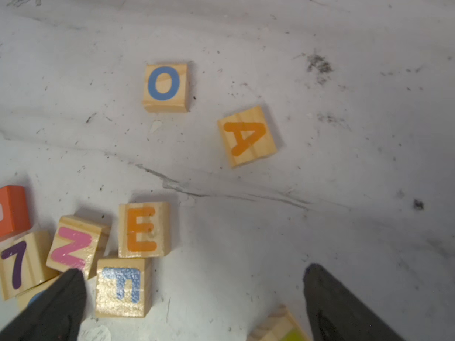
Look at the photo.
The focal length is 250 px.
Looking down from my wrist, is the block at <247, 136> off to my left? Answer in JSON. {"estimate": false}
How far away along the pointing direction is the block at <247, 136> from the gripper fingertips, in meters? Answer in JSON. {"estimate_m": 0.08}
